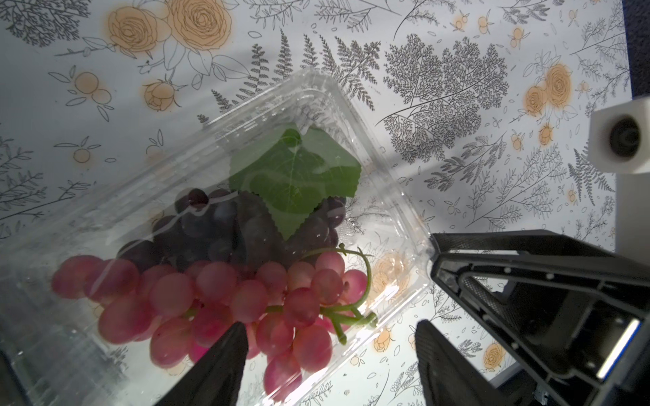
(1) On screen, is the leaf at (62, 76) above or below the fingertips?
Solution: Above
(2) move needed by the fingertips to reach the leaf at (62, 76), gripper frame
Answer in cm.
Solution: Left by 16.2 cm, up by 8.9 cm and forward by 9.4 cm
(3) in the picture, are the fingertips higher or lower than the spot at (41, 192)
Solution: Lower
